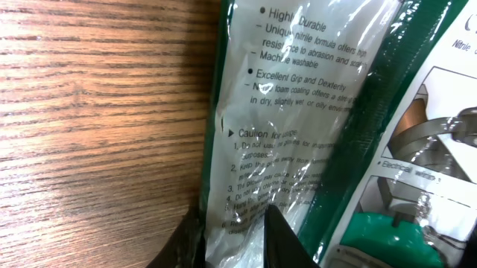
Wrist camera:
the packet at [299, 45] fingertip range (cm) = 6.8
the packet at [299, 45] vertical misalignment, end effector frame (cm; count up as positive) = 6.4
